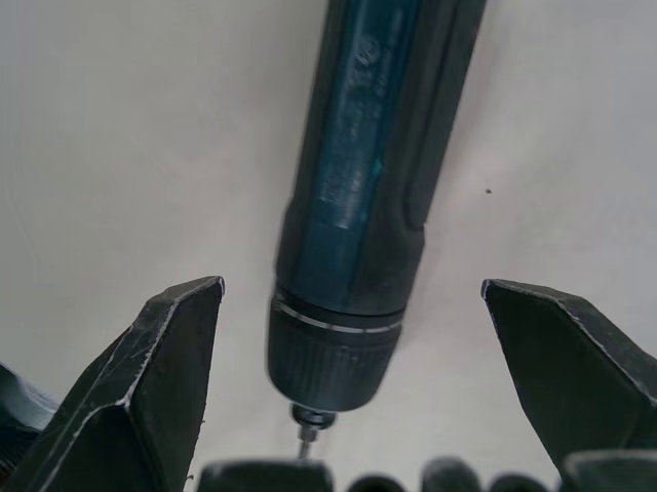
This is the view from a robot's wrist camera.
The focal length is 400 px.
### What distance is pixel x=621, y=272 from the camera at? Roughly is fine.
Somewhere near 12 centimetres.

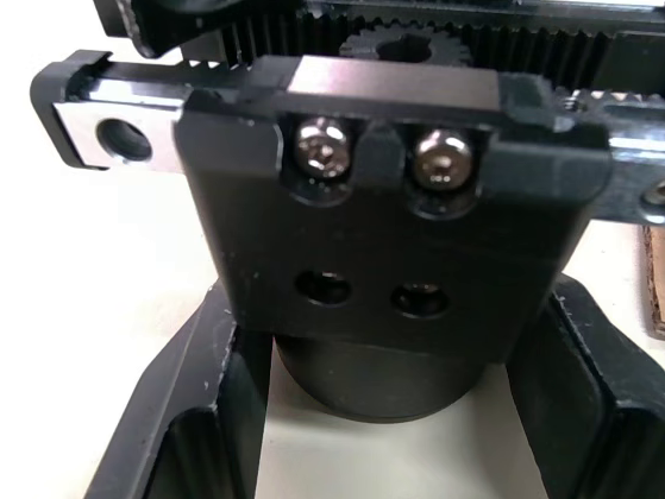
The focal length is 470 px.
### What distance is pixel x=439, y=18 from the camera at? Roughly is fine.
Somewhere near 6 centimetres.

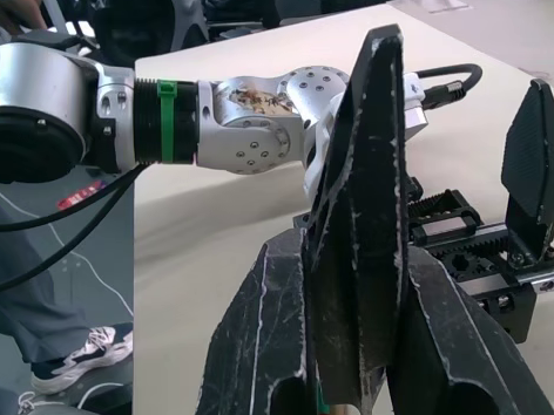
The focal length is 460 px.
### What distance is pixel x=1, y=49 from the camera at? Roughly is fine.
Somewhere near 28 centimetres.

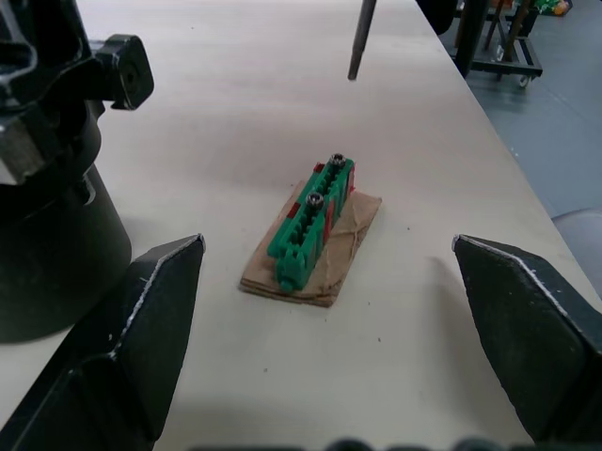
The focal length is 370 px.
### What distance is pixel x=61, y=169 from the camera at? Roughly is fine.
Somewhere near 7 centimetres.

